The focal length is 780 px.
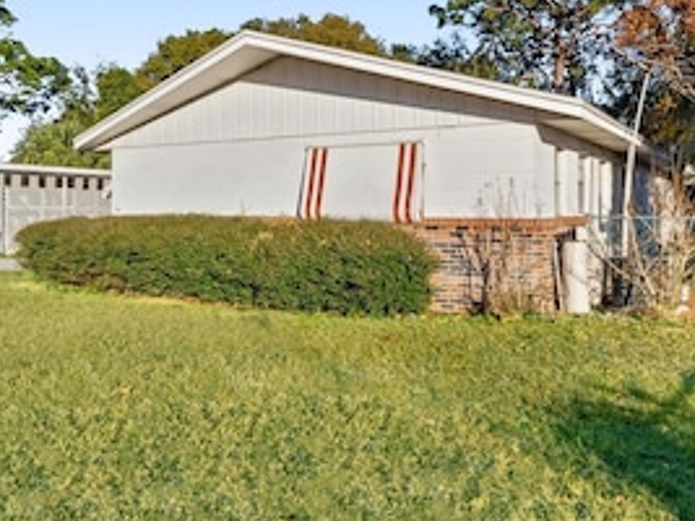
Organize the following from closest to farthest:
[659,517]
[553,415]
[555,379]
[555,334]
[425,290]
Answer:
[659,517] < [553,415] < [555,379] < [555,334] < [425,290]

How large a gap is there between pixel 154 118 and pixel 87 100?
27345mm

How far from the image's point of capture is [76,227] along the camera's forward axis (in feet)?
42.4

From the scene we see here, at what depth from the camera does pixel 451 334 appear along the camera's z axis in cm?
885

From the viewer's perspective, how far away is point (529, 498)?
3955mm

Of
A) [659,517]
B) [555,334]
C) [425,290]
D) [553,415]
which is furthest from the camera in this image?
[425,290]

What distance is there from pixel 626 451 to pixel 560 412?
0.88 metres

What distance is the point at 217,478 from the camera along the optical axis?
414cm

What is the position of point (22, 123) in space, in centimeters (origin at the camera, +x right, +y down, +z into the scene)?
(-1563, -658, 3632)

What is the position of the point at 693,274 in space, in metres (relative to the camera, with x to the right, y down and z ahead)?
(4.34, 0.16, 10.15)

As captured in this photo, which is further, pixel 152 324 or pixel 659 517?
pixel 152 324

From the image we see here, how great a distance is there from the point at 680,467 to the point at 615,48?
16.4 meters

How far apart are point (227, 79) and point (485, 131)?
16.5 feet

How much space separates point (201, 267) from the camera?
11.1 m

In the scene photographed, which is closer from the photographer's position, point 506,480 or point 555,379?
point 506,480

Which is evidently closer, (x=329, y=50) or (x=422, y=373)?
(x=422, y=373)

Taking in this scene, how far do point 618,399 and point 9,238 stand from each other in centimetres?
1956

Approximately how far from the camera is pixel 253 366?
270 inches

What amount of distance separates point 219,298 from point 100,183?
15216mm

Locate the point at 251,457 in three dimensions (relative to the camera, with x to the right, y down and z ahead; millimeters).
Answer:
(-556, 1107, 4472)

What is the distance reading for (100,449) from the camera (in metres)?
4.56

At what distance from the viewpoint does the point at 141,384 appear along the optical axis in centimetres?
612

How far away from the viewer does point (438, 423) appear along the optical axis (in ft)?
17.2
